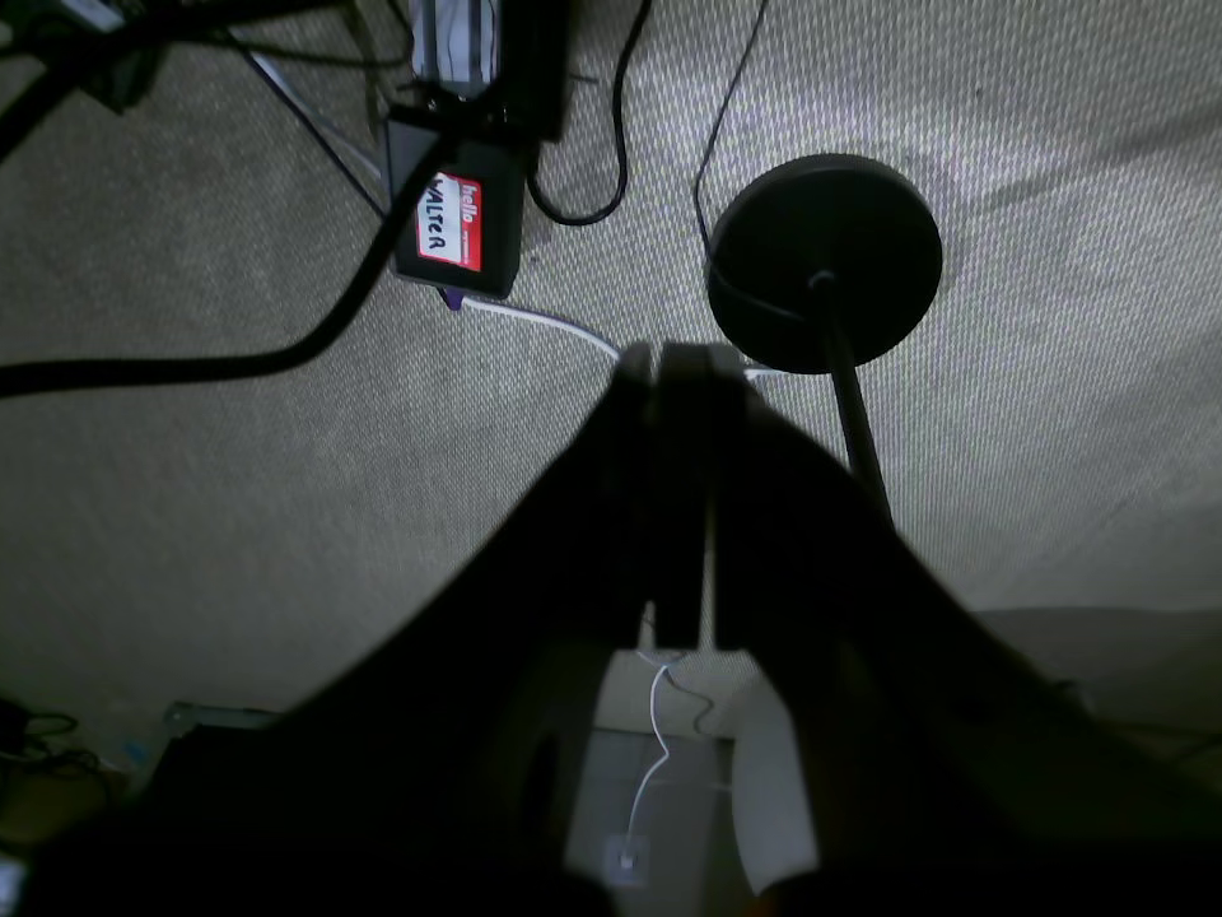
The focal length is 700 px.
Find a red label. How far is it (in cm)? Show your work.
Pixel: (456, 229)
Opposite edges: (448, 264), (450, 175)
Size in the image = sqrt((450 - 448)^2 + (264 - 175)^2) = 89 px
Actual size ≈ 6.9 cm
Distance from the camera = focal length * actual size / size in the image = 700 * 6.9 / 89 = 54.3 cm
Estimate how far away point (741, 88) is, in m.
0.535
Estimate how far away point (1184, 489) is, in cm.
87.3
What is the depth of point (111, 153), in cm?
57.3
